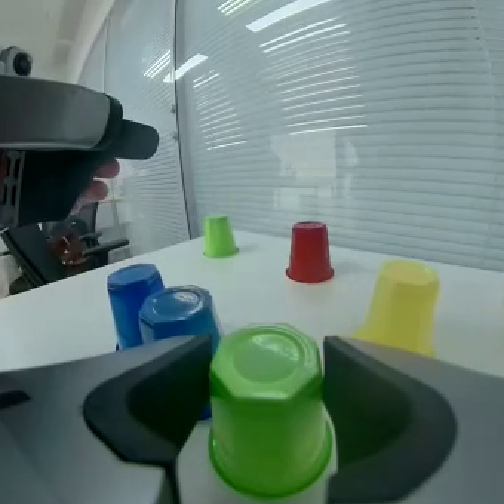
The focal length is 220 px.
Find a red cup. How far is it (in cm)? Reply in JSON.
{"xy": [309, 249], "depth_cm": 30.4}
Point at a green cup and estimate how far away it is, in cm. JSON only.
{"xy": [267, 436], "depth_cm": 6.7}
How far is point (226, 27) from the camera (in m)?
0.544
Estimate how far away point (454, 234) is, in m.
0.361
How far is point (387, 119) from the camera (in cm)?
38.8
